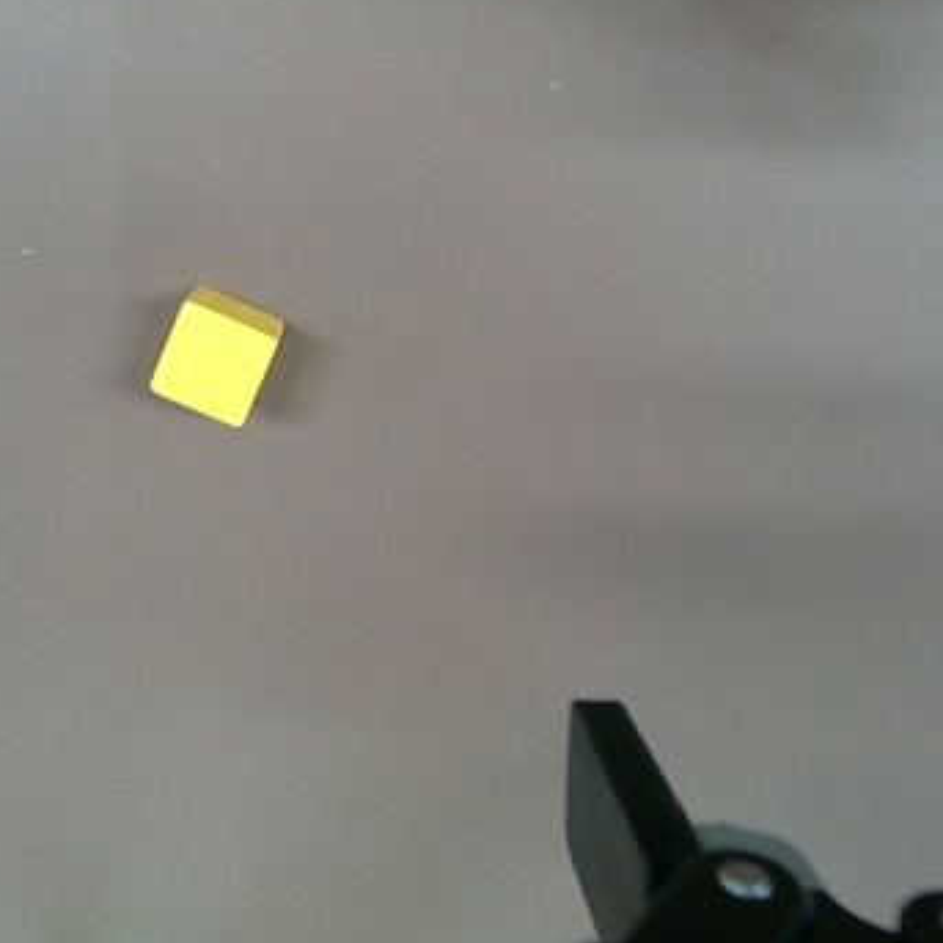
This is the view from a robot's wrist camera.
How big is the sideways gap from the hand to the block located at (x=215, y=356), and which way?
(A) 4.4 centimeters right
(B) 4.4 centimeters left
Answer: B
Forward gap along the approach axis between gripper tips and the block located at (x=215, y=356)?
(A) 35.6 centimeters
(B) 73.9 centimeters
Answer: A
